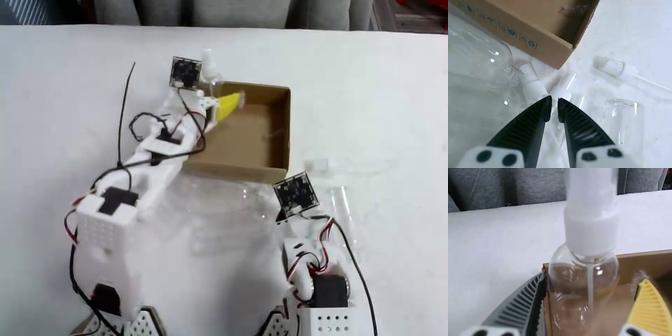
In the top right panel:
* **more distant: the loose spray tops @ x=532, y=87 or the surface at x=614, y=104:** The surface at x=614, y=104.
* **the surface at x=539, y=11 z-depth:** 20.2 centimetres.
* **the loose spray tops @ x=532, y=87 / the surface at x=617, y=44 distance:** 13.7 centimetres.
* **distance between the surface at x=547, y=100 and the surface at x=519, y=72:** 5.4 centimetres.
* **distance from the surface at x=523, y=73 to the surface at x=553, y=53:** 3.7 centimetres.
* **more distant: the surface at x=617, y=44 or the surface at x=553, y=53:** The surface at x=617, y=44.
